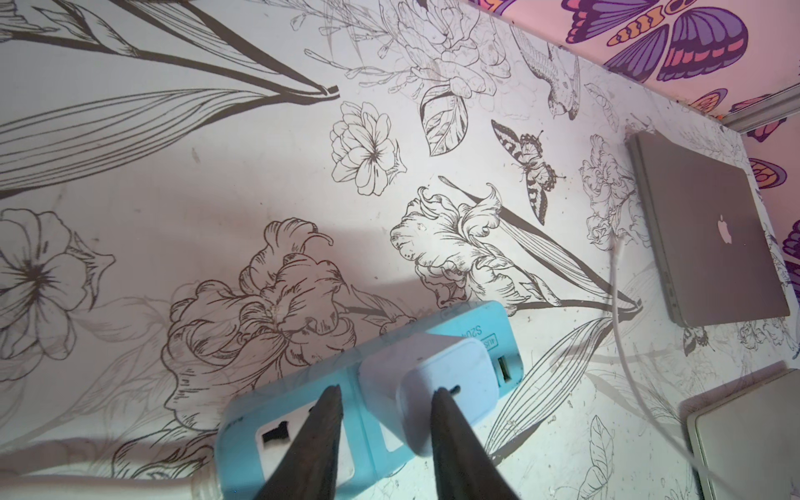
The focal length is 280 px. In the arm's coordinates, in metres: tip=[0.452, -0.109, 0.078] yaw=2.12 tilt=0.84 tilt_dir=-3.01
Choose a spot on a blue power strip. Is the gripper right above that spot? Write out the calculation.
Blue power strip: at (256, 415)
Where the gripper would land: (386, 403)
Error right in the picture ≈ -0.040 m
Error up in the picture ≈ -0.008 m
Picture right, in the arm's axes = (cos(yaw), sin(yaw)) = (cos(2.12), sin(2.12)) = (-0.522, 0.853)
Picture up, in the arm's axes = (-sin(yaw), cos(yaw)) = (-0.853, -0.522)
Move = error right × picture right + error up × picture up = -0.040 × (-0.522, 0.853) + (-0.008) × (-0.853, -0.522) = (0.028, -0.030) m
Target = tip + move = (0.452, -0.109) + (0.028, -0.030) = (0.480, -0.139) m
Length of the move = √(0.028² + (-0.030)²) = 0.041 m
Lined up (within 0.02 m)? 0.041 ≥ 0.02, so no
